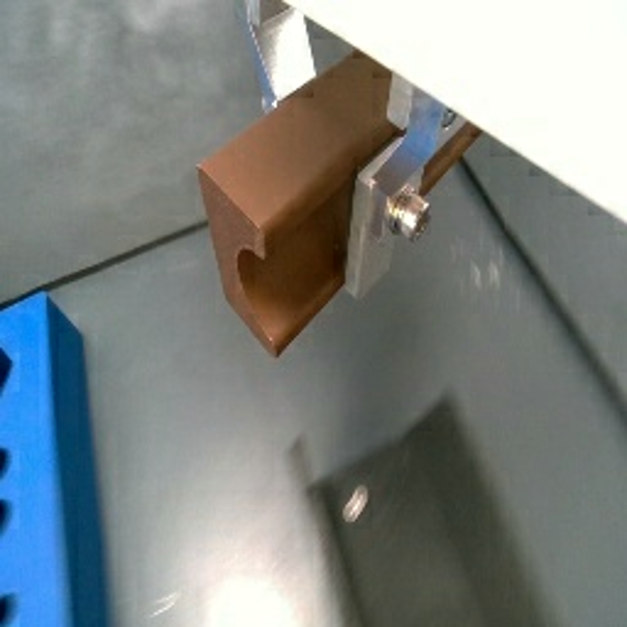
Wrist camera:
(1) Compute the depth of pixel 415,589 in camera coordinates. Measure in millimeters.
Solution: approx. 229 millimeters
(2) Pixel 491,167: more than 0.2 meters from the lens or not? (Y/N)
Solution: Y
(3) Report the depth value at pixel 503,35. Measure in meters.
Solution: approx. 0.063 meters
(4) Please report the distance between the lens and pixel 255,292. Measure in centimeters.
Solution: approx. 13.0 centimeters
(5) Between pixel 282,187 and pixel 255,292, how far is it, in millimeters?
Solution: approx. 33 millimeters
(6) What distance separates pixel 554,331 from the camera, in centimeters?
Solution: approx. 29.8 centimeters
